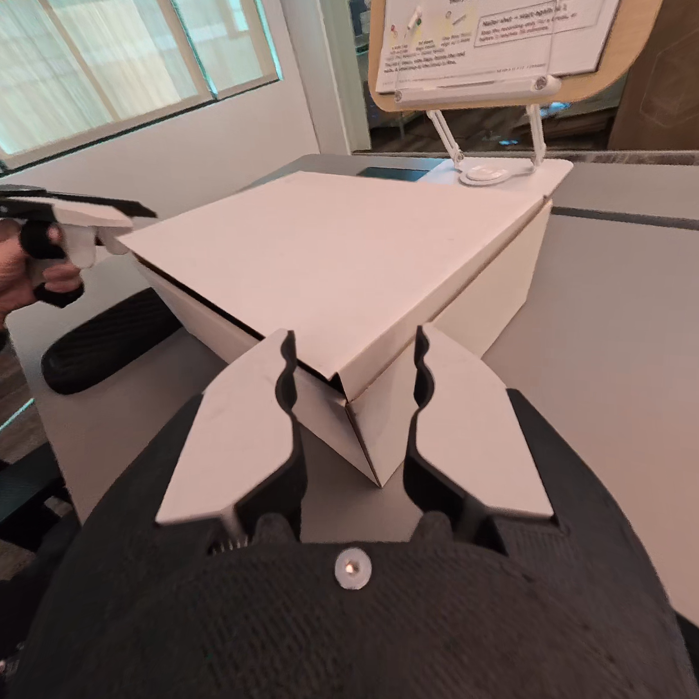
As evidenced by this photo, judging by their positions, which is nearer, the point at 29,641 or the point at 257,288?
the point at 29,641

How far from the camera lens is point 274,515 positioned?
0.061 metres

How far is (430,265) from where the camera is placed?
0.184 m

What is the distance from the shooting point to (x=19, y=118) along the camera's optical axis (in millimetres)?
1944

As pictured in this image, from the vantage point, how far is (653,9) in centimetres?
27.8

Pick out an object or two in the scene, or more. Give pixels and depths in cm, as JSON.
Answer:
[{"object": "document stand", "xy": [486, 54], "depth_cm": 36.8}]

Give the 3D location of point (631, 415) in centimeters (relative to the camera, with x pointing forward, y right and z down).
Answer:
(21.5, 19.7, 4.5)

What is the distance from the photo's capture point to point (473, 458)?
0.071 meters

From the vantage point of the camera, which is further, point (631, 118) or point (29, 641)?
point (631, 118)

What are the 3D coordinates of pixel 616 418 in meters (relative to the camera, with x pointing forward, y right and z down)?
(0.216, 0.187, 0.048)

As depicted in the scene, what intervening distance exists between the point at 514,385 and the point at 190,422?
24.2 cm

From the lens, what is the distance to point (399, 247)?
20.5 centimetres

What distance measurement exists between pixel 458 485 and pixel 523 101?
475 mm

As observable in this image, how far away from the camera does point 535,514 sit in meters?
0.060

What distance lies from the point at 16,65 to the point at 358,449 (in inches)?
121.18

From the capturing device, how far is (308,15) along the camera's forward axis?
2.627 metres

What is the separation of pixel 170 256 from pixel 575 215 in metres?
0.466

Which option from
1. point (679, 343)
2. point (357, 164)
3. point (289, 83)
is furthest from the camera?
point (289, 83)
